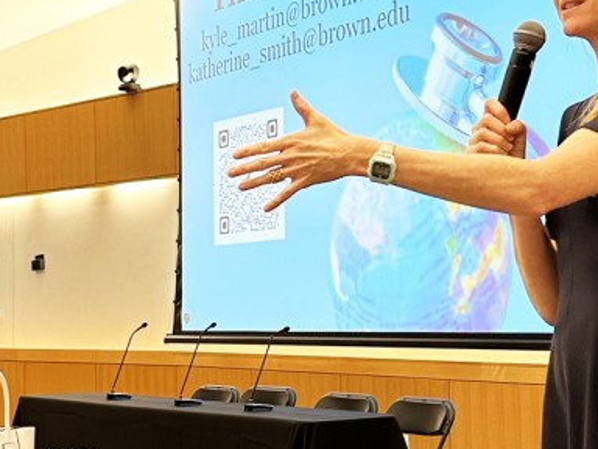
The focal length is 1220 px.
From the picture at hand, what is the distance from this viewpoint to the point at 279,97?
7.12 metres

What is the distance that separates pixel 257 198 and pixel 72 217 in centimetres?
241

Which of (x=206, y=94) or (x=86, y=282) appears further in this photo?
(x=86, y=282)

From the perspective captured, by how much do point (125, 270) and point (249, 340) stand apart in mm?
1890

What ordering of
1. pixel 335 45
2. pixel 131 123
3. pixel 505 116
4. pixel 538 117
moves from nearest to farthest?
1. pixel 505 116
2. pixel 538 117
3. pixel 335 45
4. pixel 131 123

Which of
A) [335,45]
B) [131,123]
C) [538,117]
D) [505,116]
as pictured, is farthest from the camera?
[131,123]

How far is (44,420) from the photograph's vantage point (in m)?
5.45

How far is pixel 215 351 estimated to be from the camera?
765cm

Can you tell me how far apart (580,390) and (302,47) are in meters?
5.65

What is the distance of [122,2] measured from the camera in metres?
9.14

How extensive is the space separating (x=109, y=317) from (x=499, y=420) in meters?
3.88

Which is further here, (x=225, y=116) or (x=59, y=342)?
(x=59, y=342)

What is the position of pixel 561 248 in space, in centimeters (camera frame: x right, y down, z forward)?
(33, 3, 155)

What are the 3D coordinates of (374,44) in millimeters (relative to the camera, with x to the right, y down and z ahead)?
(394, -944, 6486)

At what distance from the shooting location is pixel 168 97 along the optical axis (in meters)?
8.07

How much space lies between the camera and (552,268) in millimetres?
1621

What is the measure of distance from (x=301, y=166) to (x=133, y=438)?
366cm

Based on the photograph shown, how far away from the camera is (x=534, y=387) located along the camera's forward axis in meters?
5.54

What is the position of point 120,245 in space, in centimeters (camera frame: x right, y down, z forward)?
(-128, 15, 872)

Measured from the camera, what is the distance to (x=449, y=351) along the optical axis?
20.6 feet

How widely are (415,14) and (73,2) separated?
373 centimetres

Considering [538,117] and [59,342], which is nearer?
[538,117]

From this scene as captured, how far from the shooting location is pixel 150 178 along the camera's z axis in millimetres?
8253
